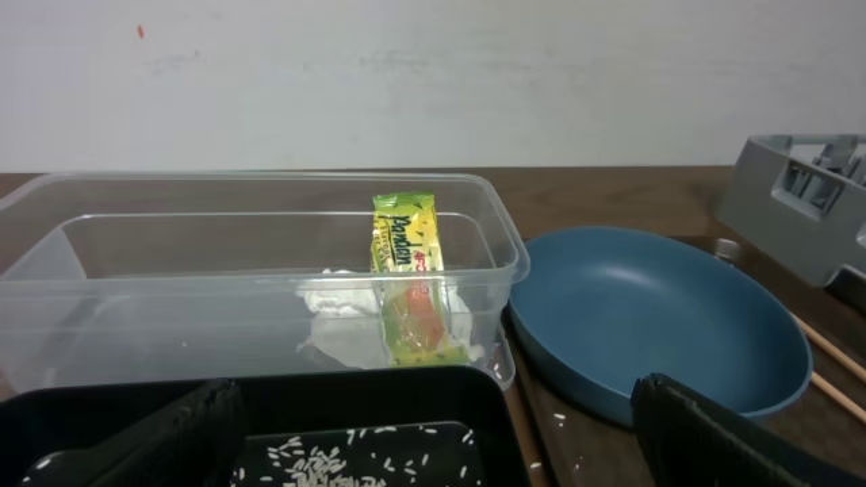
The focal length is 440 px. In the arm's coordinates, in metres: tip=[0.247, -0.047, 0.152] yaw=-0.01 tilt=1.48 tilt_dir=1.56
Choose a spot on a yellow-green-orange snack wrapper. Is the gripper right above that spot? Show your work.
Yellow-green-orange snack wrapper: at (407, 249)
Going straight down, the gripper lands: below the image
Gap right in the image ~ -0.013 m
Gap up in the image ~ 0.203 m
Image right, in the arm's axes = (cos(yaw), sin(yaw)) = (cos(-0.01), sin(-0.01)) = (1.000, -0.010)
Image up, in the arm's axes = (-sin(yaw), cos(yaw)) = (0.010, 1.000)
Move = gap right * image right + gap up * image up = -0.013 * (1.000, -0.010) + 0.203 * (0.010, 1.000) = (-0.011, 0.203) m
Goal = tip + move = (0.247, -0.047) + (-0.011, 0.203) = (0.236, 0.156) m
Length of the move = sqrt((-0.011)**2 + 0.203**2) = 0.203 m
Lined up (within 0.02 m)? 0.203 >= 0.02, so no
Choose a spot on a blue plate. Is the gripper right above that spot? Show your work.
Blue plate: at (632, 309)
Going straight down, the gripper lands: below the image
Gap right in the image ~ 0.179 m
Gap up in the image ~ 0.225 m
Image right, in the arm's axes = (cos(yaw), sin(yaw)) = (cos(-0.01), sin(-0.01)) = (1.000, -0.010)
Image up, in the arm's axes = (-sin(yaw), cos(yaw)) = (0.010, 1.000)
Move = gap right * image right + gap up * image up = 0.179 * (1.000, -0.010) + 0.225 * (0.010, 1.000) = (0.181, 0.223) m
Goal = tip + move = (0.247, -0.047) + (0.181, 0.223) = (0.428, 0.176) m
Length of the move = sqrt(0.181**2 + 0.223**2) = 0.287 m
Lined up (within 0.02 m)? 0.287 >= 0.02, so no
